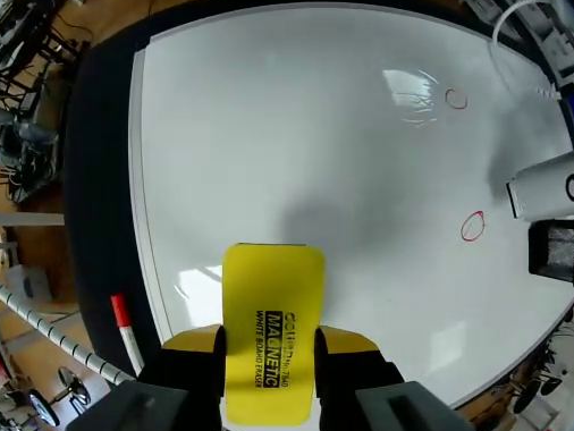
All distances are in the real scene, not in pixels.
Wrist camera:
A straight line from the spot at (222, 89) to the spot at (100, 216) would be 19 cm long.
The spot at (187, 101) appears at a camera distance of 21 cm.
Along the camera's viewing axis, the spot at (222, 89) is 21 cm out.
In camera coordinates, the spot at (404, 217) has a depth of 21 cm.
